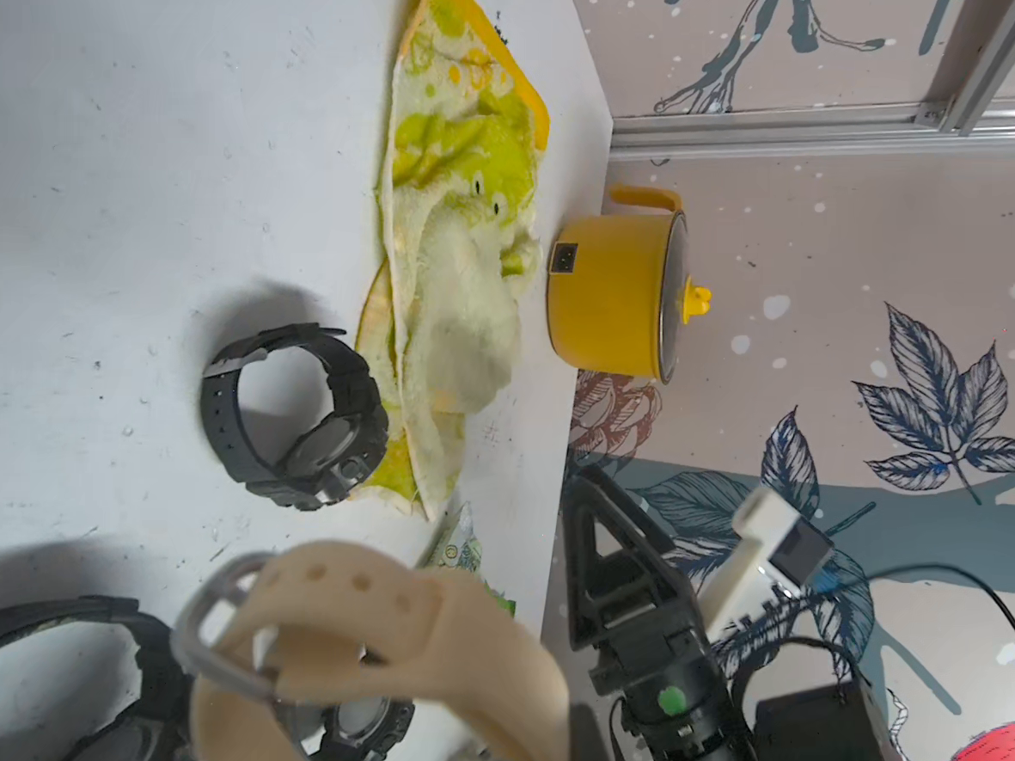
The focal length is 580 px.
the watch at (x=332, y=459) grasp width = 7 cm
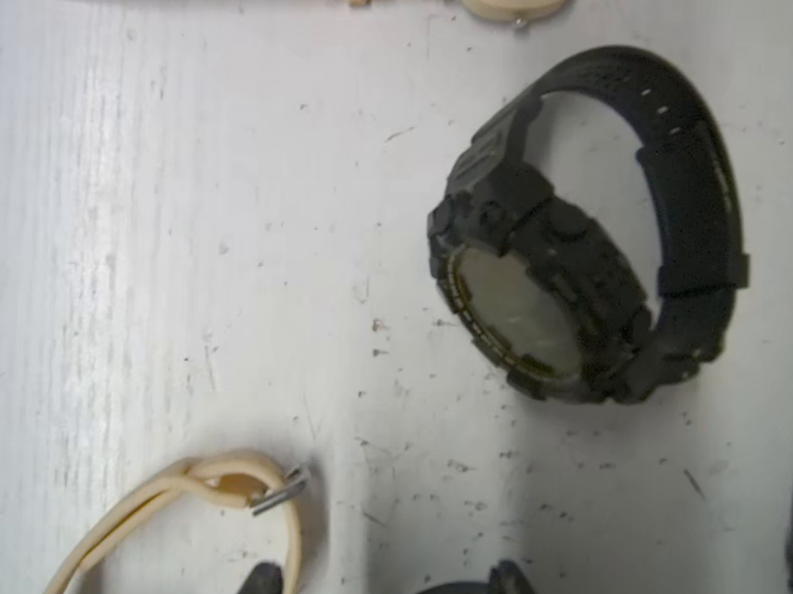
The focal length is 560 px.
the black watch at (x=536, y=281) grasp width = 8 cm
